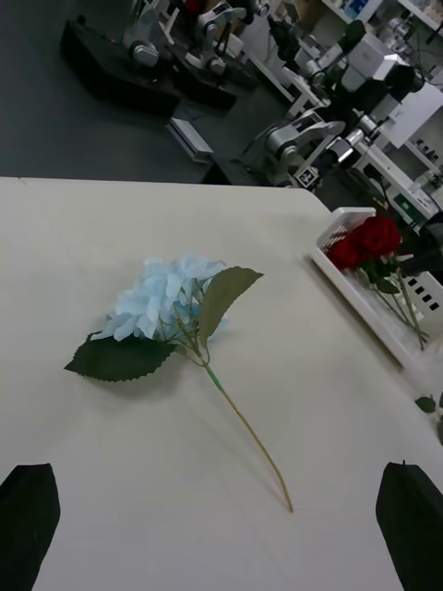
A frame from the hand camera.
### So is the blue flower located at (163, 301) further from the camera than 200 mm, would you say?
Yes

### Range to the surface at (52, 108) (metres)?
The distance from the camera to the surface at (52, 108) is 2.026 m.

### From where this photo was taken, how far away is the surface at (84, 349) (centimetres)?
From the lens, the surface at (84, 349) is about 34.5 cm away.

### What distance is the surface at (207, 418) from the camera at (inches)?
The distance between the lens and the surface at (207, 418) is 15.0 in.

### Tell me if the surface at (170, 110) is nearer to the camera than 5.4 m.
Yes

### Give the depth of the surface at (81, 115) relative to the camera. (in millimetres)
In camera coordinates, the surface at (81, 115) has a depth of 2147 mm.

